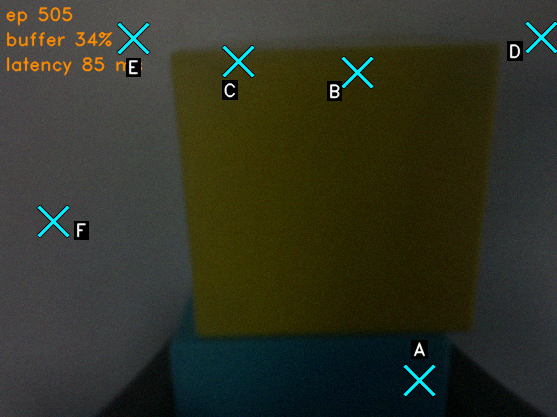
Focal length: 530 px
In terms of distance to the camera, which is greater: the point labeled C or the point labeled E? The point labeled E
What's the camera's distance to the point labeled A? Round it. Around 0.09m
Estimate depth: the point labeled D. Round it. Around 0.10m
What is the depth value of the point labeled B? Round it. Around 0.07m
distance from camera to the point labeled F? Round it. Around 0.10m
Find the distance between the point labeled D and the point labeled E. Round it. Around 0.07m
